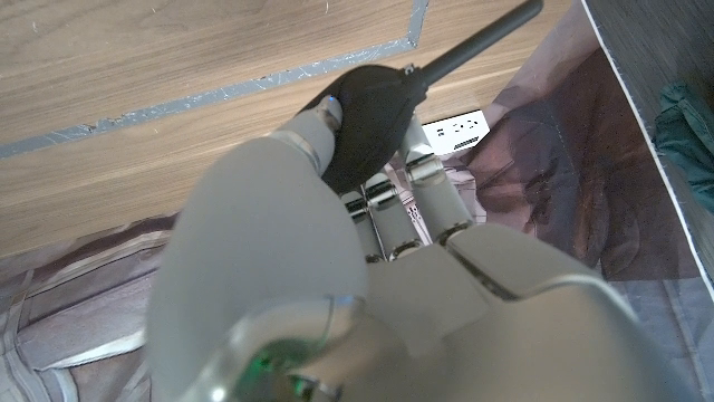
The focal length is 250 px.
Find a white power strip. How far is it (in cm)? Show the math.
Pixel: (454, 133)
Edge pixels: (453, 118), (461, 149)
Span in the image = sqrt((461 - 453)**2 + (149 - 118)**2) = 32 px
True span ~ 6.5 cm
Depth = focal length * true span / span in the image = 250 * 6.5 / 32 = 50.8 cm
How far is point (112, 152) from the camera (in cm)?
32.2
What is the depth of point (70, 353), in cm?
44.7
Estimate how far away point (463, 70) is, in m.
0.375
